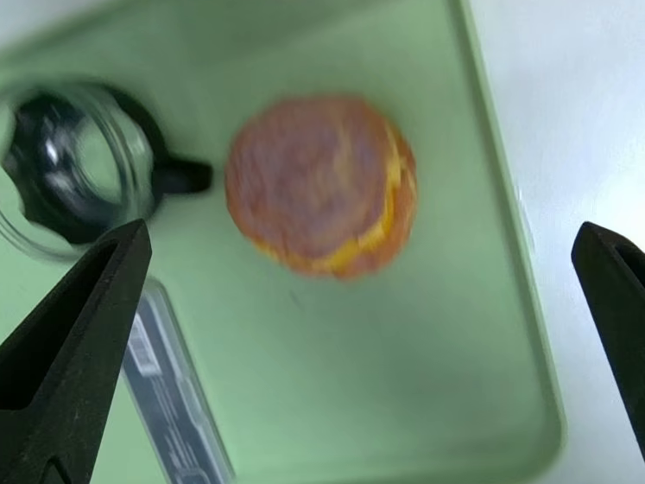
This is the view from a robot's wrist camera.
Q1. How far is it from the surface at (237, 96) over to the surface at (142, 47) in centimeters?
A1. 5.1 centimetres

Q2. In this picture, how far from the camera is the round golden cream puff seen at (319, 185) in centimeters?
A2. 20.4 centimetres

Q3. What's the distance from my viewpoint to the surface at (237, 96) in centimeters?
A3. 25.6 centimetres

